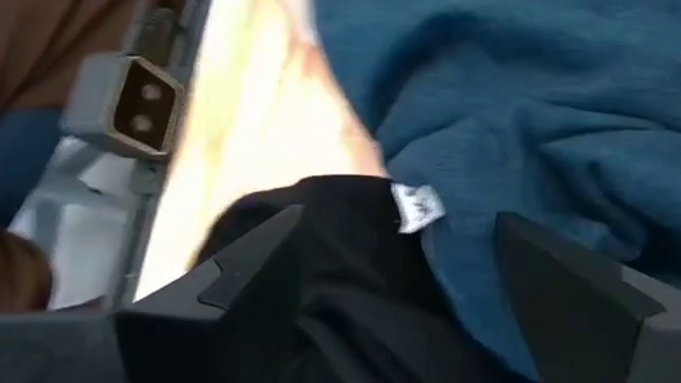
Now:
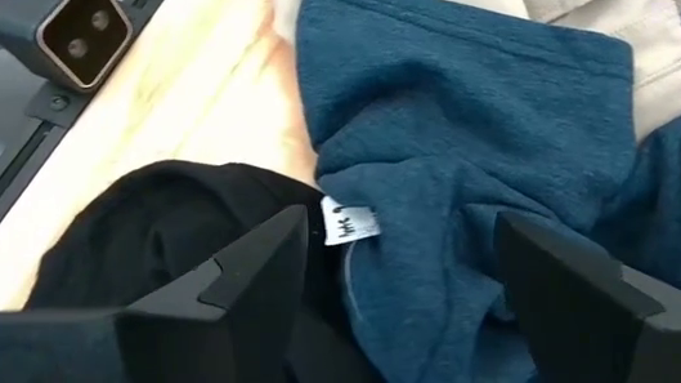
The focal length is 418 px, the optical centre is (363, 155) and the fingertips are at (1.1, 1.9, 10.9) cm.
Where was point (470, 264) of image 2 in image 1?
[564, 209]
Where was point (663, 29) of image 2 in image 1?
out of view
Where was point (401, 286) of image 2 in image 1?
[479, 261]
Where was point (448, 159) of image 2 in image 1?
[506, 104]
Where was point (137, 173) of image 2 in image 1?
[223, 216]
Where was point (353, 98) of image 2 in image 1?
[391, 76]
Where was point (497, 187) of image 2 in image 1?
[570, 116]
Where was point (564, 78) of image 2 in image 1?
out of view
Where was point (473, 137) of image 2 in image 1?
[528, 70]
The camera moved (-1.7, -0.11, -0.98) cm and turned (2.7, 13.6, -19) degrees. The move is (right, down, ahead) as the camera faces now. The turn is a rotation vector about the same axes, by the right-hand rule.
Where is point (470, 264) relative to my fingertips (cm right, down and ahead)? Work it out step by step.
In image 1: (564, 209)
Lens distortion: small
Corrected for the turn = (564, 209) rotated by (-2.7, -13.6, 19) degrees = (426, 267)
Shift in x = 426 - 470 = -44 px
Pixels from centre = 426 - 363 = 63 px
Depth = (focal length * move right - pixels from centre * move ahead) / shift = (418 * (-1.7) - 63 * (-0.98)) / (-44) = (-710.6 - (-61.74)) / (-44) = -648.86 / (-44) = 14.7 cm
Right of the camera = (x - centre x) * depth / focal length = (470 - 363) * 14.7 / 418 = 3.8 cm
Down from the camera = (y - centre y) * depth / focal length = (264 - 155) * 14.7 / 418 = 3.8 cm
Offset = (right, down, depth) - fingertips = (3.8, 3.8, 14.7) - (1.1, 1.9, 10.9) = (2.7, 1.9, 3.8) cm
Between the fingers? no
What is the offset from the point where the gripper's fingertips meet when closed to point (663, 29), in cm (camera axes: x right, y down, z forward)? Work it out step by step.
In image 1: out of view, so can't triangulate
Depth ~ 21.3 cm
Right of the camera ~ 15.5 cm
Down from the camera ~ -6.5 cm
Offset = (right, down, depth) - fingertips = (15.5, -6.5, 21.3) - (1.1, 1.9, 10.9) = (14.4, -8.4, 10.4) cm
Between the fingers? no
